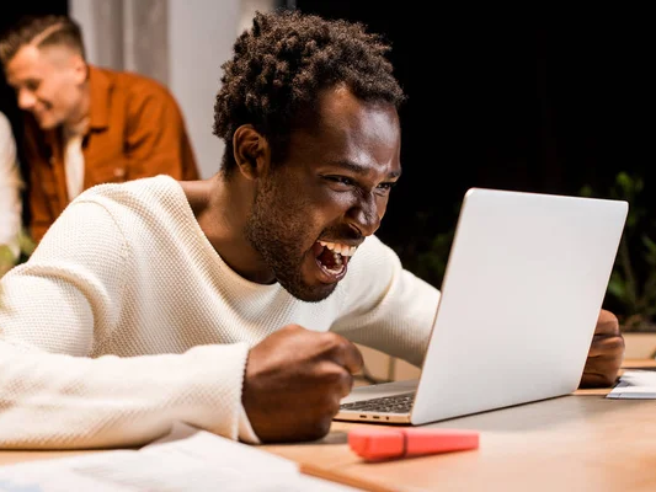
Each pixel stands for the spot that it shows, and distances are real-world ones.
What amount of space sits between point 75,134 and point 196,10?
656mm

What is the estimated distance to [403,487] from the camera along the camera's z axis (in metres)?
0.77

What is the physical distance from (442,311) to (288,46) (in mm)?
537

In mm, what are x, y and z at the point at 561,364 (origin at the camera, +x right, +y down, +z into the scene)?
(302, 153, 1219)

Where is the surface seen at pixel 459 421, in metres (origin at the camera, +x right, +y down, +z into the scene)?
(0.15, 0.20, 1.06)

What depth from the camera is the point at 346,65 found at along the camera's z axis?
128cm

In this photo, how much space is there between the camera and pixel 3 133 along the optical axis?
9.04 feet

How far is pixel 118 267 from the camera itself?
4.13 ft

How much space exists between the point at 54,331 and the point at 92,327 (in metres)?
0.12

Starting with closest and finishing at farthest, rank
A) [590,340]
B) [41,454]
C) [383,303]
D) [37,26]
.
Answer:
[41,454] < [590,340] < [383,303] < [37,26]

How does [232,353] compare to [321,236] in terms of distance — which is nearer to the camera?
[232,353]

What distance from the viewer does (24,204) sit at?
319cm

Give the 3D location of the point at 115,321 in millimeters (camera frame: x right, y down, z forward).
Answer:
(-288, 102, 1274)

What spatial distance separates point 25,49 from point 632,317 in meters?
2.08

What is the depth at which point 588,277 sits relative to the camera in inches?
46.0

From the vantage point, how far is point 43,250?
46.6 inches

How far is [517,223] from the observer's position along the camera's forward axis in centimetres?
99

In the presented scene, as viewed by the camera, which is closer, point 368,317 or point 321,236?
point 321,236

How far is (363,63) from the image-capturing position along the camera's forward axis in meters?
1.30

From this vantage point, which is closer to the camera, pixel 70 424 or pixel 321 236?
pixel 70 424

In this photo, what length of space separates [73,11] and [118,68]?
272mm

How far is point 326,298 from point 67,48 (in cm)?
187

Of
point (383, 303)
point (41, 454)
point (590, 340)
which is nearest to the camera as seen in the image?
point (41, 454)
